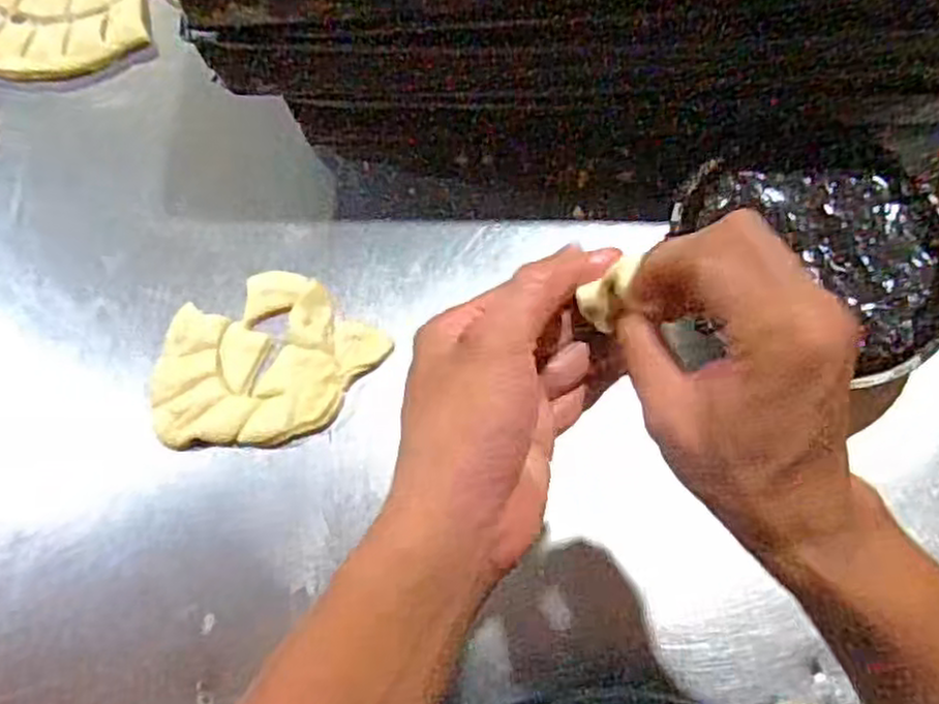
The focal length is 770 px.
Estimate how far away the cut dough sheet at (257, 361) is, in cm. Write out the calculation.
Edges: (162, 348), (393, 348)
True size ≈ 17.7 cm
Size in the image = 393 - 162 = 231 px
Distance from the camera = focal length · true size / size in the image = 770 · 17.7 / 231 = 59.0 cm
